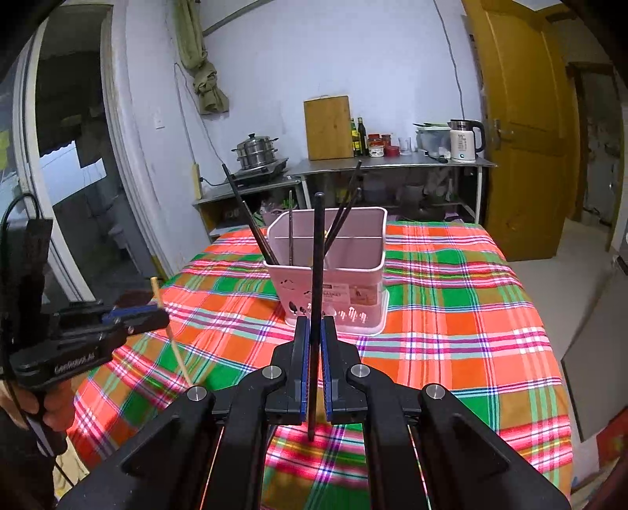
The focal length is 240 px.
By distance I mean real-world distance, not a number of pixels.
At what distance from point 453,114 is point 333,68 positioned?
87.2 centimetres

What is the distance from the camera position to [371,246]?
0.927 feet

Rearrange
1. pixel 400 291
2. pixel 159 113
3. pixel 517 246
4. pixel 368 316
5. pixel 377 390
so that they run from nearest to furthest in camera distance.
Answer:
1. pixel 377 390
2. pixel 368 316
3. pixel 400 291
4. pixel 159 113
5. pixel 517 246

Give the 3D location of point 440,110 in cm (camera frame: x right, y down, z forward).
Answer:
(87.1, -104.1, 122.1)

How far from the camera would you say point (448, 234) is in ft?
1.626

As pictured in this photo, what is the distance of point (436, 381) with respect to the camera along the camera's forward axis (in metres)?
0.221

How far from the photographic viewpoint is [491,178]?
107.4cm

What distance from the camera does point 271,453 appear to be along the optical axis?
0.190 metres

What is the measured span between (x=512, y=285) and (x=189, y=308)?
0.583 m

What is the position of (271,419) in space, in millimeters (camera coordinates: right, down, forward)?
(-13, 50, 65)

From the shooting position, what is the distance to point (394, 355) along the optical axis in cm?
26.8

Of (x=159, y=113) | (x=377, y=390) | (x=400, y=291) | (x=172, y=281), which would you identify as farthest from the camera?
(x=159, y=113)

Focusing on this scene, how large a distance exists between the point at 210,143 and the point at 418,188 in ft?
4.911

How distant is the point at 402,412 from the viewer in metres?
0.057

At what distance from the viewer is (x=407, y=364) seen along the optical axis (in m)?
0.253

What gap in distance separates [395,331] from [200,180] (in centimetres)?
155.8

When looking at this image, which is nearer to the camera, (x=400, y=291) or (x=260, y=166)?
(x=400, y=291)

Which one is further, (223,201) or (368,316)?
(223,201)

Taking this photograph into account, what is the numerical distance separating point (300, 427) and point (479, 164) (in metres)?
1.358

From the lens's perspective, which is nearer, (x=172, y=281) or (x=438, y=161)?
(x=172, y=281)

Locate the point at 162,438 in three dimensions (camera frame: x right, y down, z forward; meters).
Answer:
(-0.043, 0.050, 0.045)

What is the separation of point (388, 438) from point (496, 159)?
1565mm

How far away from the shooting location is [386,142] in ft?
4.610
